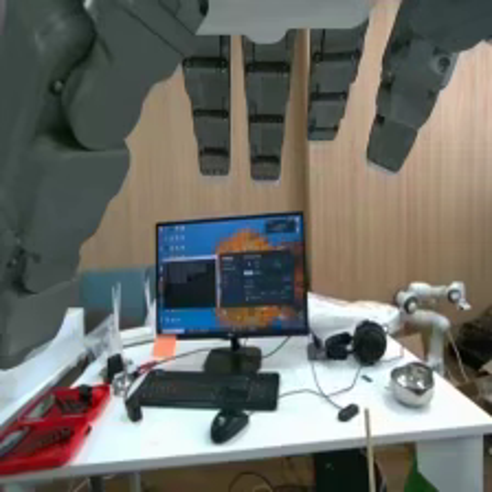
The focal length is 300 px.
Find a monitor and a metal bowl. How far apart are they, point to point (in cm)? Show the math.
Monitor: pixel (233, 280), depth ~ 108.0 cm
Metal bowl: pixel (411, 385), depth ~ 79.6 cm
Offset across the image ~ 52.3 cm
Depth offset = 108.0 - 79.6 = 28.4 cm
Total distance = sqrt(offset across the image**2 + depth offset**2) = sqrt(52.3**2 + 28.4**2) = 59.5 cm
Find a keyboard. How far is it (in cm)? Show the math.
Pixel: (159, 387)
Opposite edges: (139, 387), (277, 392)
Apparent size = sqrt((277 - 139)**2 + (392 - 387)**2) = 138 px
True size ~ 43.4 cm
Depth = focal length * true size / apparent size = 300 * 43.4 / 138 = 94.3 cm
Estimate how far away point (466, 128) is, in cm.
274.5
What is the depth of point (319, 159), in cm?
258.7
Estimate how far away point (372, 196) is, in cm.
261.3
